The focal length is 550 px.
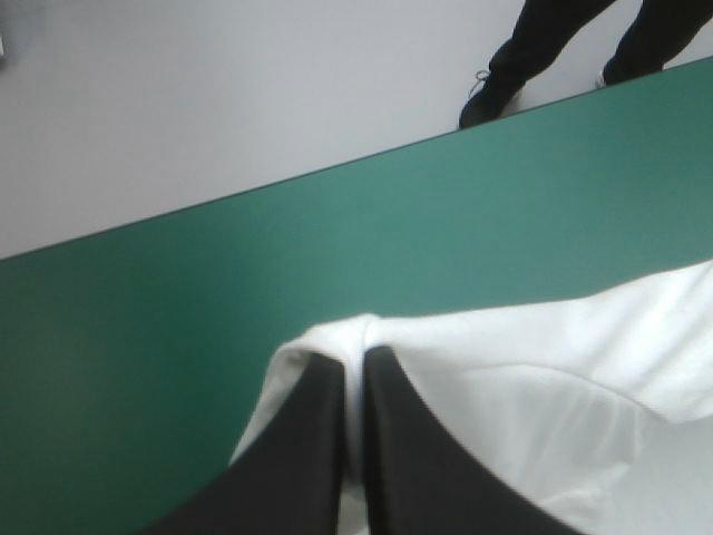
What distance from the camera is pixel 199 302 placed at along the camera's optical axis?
1.439 ft

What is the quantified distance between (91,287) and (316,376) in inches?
16.04

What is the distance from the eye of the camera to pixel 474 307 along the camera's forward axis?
424 millimetres

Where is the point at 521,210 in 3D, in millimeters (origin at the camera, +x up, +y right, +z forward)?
(25, 143, 465)

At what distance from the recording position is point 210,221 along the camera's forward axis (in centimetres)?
47.9

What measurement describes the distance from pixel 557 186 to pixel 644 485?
0.24 meters

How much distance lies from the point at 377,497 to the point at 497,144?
0.46m

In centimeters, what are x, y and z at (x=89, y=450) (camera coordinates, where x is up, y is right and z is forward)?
(-14.5, -18.1, 38.3)

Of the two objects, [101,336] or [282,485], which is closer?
[282,485]

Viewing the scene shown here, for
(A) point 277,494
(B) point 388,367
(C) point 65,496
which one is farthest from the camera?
(C) point 65,496

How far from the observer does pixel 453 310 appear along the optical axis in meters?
0.42

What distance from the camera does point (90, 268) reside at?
1.514 feet

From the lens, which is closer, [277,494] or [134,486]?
[277,494]

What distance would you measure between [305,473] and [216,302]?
0.38 m

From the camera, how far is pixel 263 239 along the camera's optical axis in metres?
0.47

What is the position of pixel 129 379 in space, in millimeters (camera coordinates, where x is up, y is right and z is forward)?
(-103, -164, 409)

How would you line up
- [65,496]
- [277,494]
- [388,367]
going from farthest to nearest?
[65,496], [388,367], [277,494]

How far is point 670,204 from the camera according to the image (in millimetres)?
458

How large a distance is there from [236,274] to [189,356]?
73 mm

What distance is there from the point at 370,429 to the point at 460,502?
0.03m

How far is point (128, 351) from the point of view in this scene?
16.55 inches

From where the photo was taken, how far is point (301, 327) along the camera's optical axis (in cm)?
42.3

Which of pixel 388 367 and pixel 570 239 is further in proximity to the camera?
pixel 570 239
